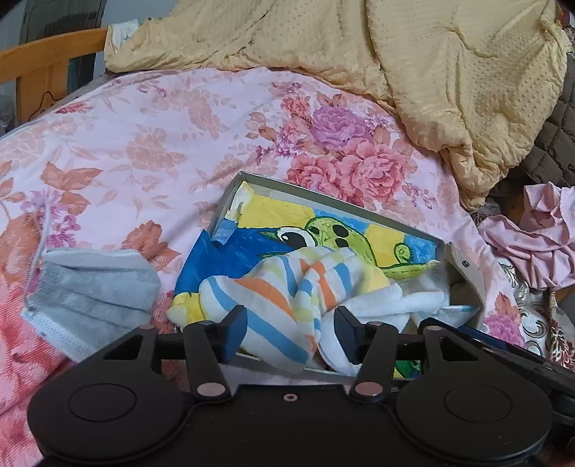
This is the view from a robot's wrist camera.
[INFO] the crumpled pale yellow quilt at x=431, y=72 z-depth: 560 mm
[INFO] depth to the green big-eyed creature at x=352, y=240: 369 mm
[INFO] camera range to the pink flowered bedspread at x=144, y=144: 266 mm
